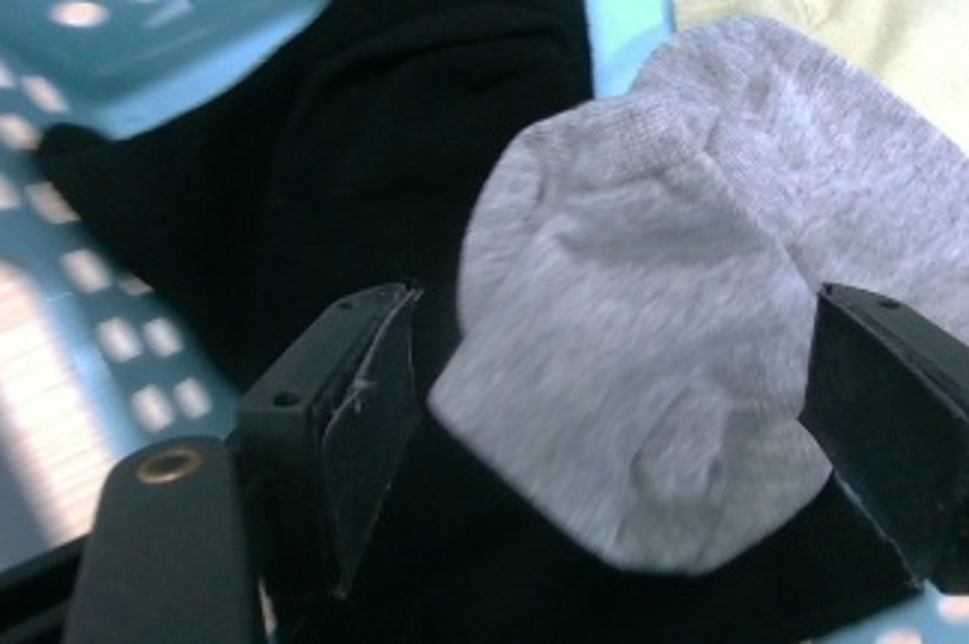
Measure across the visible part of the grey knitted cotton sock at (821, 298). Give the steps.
Actual size ≈ 13.7 cm
Edge pixels: (600, 556), (954, 144)
Size in the image = sqrt((954 - 600)^2 + (556 - 144)^2) = 543 px
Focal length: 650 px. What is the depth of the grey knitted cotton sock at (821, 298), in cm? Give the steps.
Depth = focal length * actual size / size in the image = 650 * 13.7 / 543 = 16.4 cm
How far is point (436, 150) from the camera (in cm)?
15.3
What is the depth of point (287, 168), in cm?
14.7
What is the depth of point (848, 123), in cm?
17.0
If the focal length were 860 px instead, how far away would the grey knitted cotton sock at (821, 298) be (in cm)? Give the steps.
Depth = focal length * actual size / size in the image = 860 * 13.7 / 543 = 21.7 cm
